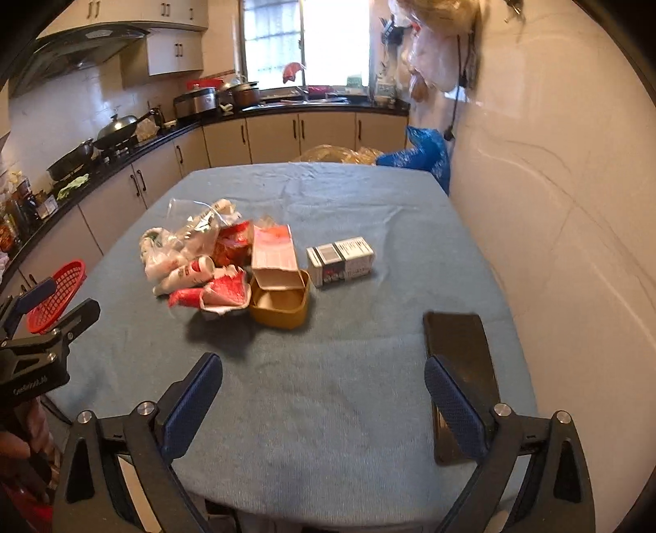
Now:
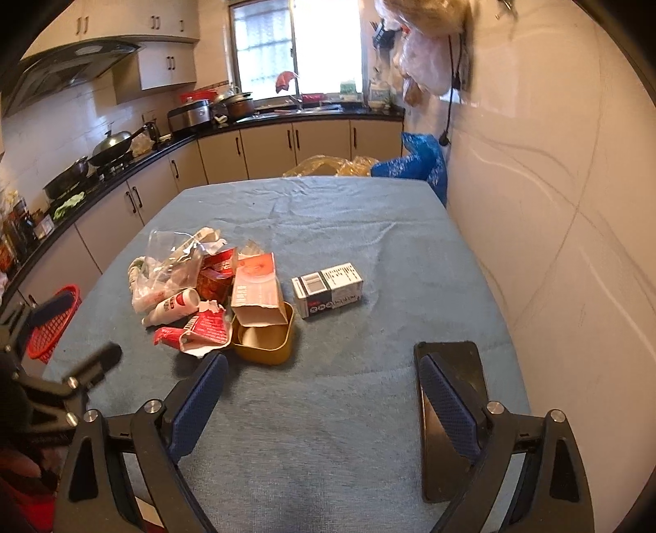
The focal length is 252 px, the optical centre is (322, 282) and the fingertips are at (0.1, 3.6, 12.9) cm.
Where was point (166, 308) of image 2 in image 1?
[180, 275]
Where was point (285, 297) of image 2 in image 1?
[299, 267]
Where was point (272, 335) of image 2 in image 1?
[287, 300]
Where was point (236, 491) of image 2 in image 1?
[249, 455]
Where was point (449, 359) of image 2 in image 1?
[456, 330]
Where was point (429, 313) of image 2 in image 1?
[436, 287]
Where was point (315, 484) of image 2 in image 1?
[330, 445]
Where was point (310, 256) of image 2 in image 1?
[321, 233]
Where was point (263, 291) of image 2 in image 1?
[282, 257]
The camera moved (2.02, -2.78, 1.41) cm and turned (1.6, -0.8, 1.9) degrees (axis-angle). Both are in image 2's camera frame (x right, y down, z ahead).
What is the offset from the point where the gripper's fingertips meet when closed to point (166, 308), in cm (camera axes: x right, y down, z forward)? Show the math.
Same point in image 1: (180, 275)
Lens distortion: too large to triangulate
Depth by eye ≈ 27.0 cm
Right of the camera ≈ -19.6 cm
Down from the camera ≈ 3.3 cm
From the fingertips = (right, down, depth) - fingertips = (-19.6, 3.3, 27.0) - (0.1, 3.6, 12.9) = (-19.7, -0.3, 14.1) cm
Would closing now pinch that exact spot? no
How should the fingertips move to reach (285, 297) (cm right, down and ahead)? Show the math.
Same point in image 1: (299, 267)
Lens distortion: small
Corrected for the turn = (299, 267) rotated by (-1.6, 0.8, -1.9) degrees = (302, 275)
Disparity in y = 275 - 297 = -22 px
Pixels from centre = 275 - 282 = -7 px
Depth = (focal length * move down - pixels from centre * move ahead) / disparity = (252 * (-2.78) - (-7) * 1.41) / (-22) = (-700.56 - (-9.87)) / (-22) = -690.69 / (-22) = 31.4 cm
Right of the camera = (x - centre x) * depth / focal length = (285 - 322) * 31.4 / 252 = -4.6 cm
Down from the camera = (y - centre y) * depth / focal length = (297 - 282) * 31.4 / 252 = 1.9 cm
From the fingertips = (right, down, depth) - fingertips = (-4.6, 1.9, 31.4) - (0.1, 3.6, 12.9) = (-4.7, -1.7, 18.5) cm
Would closing now pinch that exact spot? no
